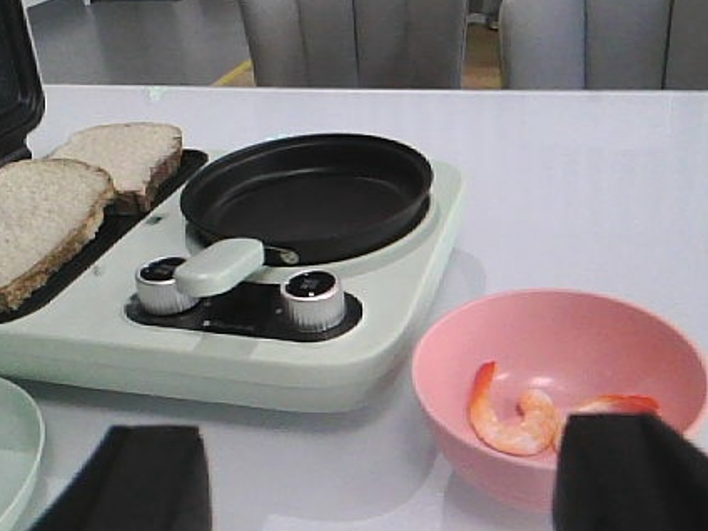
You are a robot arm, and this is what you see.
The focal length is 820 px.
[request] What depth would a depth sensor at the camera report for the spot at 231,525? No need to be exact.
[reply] 0.39 meters.
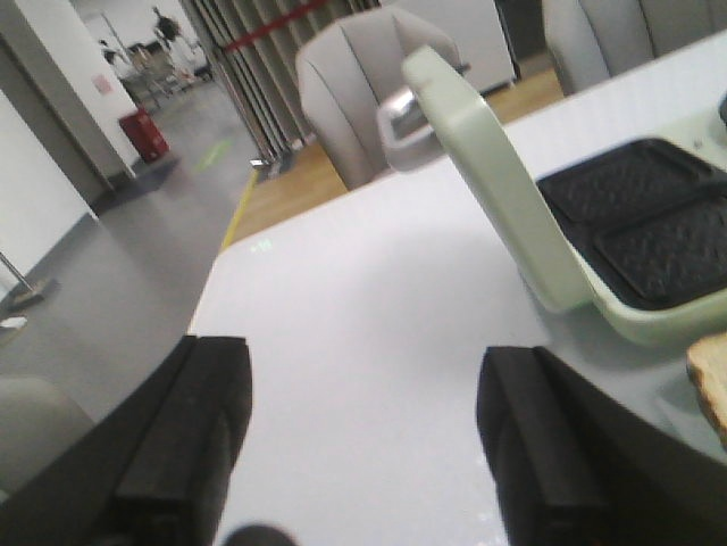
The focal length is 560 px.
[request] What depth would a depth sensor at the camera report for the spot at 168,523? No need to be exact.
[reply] 0.07 meters.
